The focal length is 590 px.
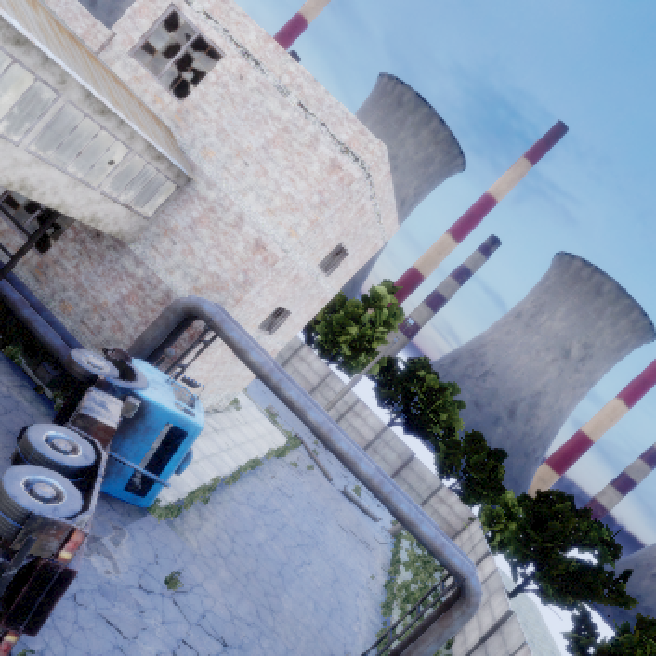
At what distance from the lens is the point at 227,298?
64.5ft

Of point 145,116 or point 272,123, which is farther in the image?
point 272,123

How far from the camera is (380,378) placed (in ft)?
177

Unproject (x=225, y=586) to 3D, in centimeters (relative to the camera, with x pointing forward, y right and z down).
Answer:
(1653, -291, 742)

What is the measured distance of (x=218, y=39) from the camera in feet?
66.9

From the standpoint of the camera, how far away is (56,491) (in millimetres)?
9656

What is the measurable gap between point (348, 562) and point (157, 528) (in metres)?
12.0

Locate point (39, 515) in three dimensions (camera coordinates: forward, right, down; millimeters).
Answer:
(8700, -4230, 2790)

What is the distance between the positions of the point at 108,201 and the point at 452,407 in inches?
1578

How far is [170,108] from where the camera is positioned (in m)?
20.5

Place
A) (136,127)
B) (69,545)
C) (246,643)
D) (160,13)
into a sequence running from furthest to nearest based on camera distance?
(160,13), (136,127), (246,643), (69,545)

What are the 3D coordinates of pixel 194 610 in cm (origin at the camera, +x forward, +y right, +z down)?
(1451, -335, 713)

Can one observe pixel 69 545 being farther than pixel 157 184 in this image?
No

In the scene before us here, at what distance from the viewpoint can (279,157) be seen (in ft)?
64.8

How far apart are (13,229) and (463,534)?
33.6 meters

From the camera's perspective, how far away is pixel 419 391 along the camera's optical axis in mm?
48212

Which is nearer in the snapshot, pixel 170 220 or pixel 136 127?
pixel 136 127

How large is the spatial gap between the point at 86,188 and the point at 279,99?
6965 millimetres

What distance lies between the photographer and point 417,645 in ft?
51.9

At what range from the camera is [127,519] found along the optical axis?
15.6 m

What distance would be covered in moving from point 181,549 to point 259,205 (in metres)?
10.8

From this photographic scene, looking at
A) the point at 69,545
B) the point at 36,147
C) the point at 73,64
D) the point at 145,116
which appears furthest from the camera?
the point at 36,147

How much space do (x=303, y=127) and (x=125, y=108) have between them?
19.1 ft
